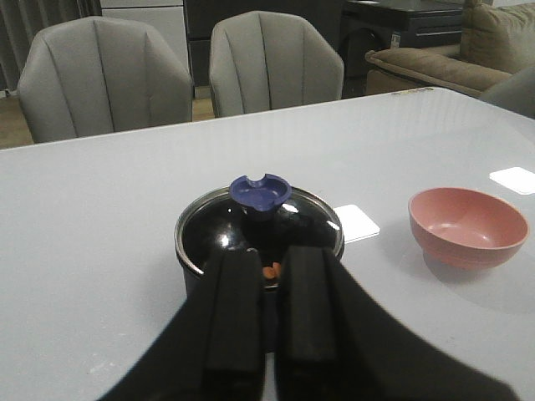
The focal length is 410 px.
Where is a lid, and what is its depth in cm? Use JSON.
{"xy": [212, 225], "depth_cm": 43.6}
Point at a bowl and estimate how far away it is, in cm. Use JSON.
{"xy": [469, 229], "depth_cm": 53.6}
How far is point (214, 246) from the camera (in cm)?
40.9
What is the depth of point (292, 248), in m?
0.109
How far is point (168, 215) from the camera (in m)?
0.603
